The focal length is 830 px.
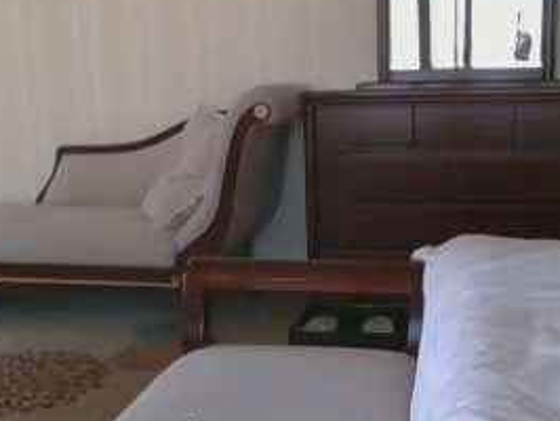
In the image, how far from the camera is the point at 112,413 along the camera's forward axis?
92.07 inches

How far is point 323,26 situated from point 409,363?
2.240m

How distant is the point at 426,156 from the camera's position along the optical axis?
293.6cm

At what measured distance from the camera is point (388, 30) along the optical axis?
3.306 m

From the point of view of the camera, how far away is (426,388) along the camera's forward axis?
1082mm

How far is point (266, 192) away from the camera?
3.204m

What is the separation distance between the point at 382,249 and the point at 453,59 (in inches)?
33.53

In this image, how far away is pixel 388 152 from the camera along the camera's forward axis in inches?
116.51

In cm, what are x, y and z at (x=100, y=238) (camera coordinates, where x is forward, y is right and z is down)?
(299.8, -63.3, 10.3)

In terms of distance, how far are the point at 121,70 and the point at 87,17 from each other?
0.260 meters

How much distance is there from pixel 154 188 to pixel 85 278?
1.552 ft

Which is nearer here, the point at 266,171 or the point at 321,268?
the point at 321,268

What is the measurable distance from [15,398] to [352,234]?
1.270m

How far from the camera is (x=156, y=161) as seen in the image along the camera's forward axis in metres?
3.498

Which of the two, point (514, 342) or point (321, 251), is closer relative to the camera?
point (514, 342)

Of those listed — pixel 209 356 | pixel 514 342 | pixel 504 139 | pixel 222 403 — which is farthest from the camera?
pixel 504 139

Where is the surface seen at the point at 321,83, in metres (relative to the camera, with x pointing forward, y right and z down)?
(3.453, 0.174, -0.523)

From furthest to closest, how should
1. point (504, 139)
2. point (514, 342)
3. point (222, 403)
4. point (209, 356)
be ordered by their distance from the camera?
point (504, 139), point (209, 356), point (222, 403), point (514, 342)

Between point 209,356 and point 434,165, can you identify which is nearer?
point 209,356

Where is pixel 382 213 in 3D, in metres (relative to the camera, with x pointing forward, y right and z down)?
(2.997, 0.373, 0.013)

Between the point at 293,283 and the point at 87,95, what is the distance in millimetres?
2367

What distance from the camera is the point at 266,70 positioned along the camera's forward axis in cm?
349.5

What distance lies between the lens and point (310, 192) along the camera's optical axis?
9.973 feet
